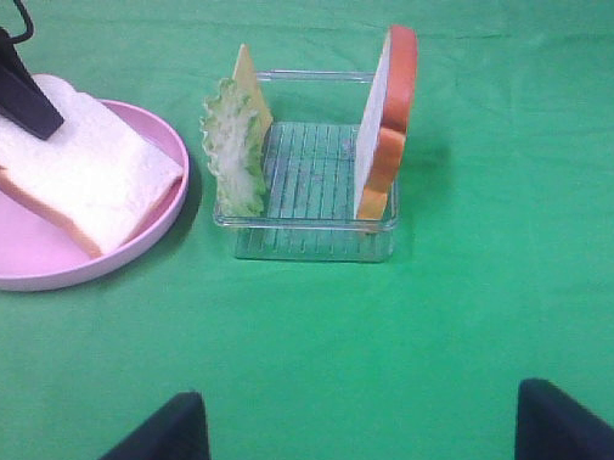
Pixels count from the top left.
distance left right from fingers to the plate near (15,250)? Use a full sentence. The side offset from the fingertips to the plate near (15,250) works out to 24.8cm to the left.
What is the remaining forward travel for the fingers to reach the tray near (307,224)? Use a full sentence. The axial distance from the jaws to the tray near (307,224) is 31.4cm.
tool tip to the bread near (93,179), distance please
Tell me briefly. Straight-line range from the fingertips to the bread near (93,179): 41.7cm.
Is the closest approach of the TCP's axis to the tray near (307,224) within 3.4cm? No
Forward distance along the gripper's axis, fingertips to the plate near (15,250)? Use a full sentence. Depth-wise, along the approach, the plate near (15,250) lies in front of the fingers by 34.0cm.
